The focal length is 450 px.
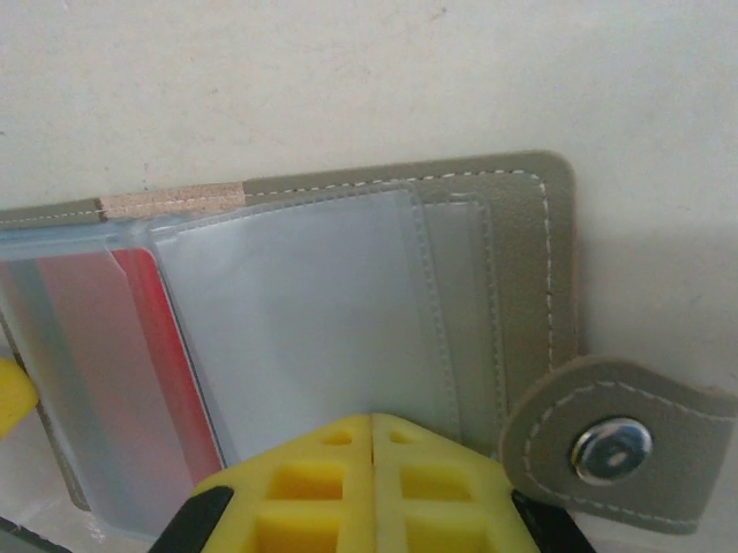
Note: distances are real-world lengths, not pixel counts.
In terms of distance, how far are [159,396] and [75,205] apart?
5.2 cm

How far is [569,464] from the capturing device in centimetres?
6.1

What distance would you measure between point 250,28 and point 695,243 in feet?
0.26

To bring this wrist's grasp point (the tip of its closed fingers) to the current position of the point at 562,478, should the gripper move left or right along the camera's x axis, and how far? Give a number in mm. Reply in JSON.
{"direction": "right", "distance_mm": 25}

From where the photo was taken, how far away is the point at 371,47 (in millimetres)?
73

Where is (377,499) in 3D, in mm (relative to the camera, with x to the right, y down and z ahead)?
(1, 30, 61)

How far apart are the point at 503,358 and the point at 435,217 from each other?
2.8 cm

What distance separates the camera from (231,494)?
6.2 centimetres

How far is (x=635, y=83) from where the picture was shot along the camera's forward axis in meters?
0.06

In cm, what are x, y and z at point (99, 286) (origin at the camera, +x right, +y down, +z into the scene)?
(-6.3, 0.2, 10.6)

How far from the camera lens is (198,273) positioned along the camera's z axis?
0.10m

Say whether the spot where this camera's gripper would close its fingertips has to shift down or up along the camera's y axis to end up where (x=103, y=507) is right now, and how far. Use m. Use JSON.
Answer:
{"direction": "down", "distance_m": 0.041}

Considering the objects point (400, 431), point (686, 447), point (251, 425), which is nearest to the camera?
point (686, 447)

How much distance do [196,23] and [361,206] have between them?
0.156ft

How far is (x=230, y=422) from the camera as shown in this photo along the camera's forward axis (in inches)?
4.26

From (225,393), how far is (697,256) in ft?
0.31

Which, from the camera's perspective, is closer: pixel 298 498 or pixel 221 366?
pixel 298 498

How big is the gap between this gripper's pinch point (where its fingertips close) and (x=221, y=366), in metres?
0.04

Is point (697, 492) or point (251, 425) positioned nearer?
point (697, 492)

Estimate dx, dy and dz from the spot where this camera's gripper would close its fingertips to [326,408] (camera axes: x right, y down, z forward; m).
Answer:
(-0.010, -0.006, 0.003)

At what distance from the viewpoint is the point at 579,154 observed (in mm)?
66

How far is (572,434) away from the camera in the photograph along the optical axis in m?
0.06

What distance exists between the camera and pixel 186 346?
104 millimetres

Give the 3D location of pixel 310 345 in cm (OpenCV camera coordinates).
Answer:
(-1.1, 1.4, 9.2)

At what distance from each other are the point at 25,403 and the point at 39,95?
0.09 m

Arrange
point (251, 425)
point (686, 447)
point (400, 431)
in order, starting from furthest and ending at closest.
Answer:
point (251, 425) > point (400, 431) > point (686, 447)

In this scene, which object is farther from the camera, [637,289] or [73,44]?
[73,44]
